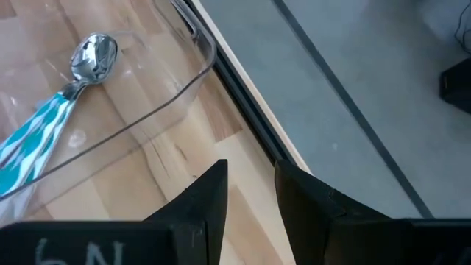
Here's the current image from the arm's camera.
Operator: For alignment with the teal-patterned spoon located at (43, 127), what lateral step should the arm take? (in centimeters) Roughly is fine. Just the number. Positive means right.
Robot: -20
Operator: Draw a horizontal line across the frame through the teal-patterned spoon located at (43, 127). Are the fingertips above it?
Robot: no
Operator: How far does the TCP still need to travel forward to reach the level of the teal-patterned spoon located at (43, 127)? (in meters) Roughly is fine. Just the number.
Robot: 0.12
